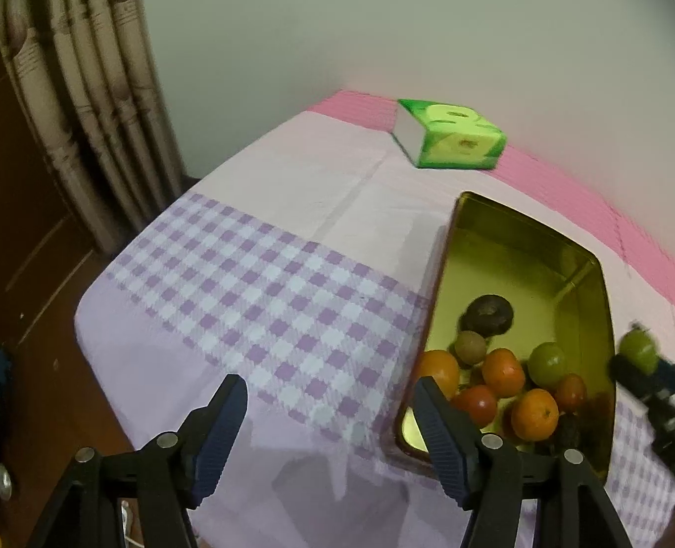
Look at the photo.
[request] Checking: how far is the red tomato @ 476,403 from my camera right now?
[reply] 17.0 centimeters
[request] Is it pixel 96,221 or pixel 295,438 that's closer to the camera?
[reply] pixel 295,438
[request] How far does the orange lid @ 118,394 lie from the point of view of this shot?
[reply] not visible
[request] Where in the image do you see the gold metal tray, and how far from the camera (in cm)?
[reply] 525,256, 28.1 centimeters
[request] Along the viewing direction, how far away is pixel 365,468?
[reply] 16.6 centimeters
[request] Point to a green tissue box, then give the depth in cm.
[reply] 451,135, 32.6 centimeters
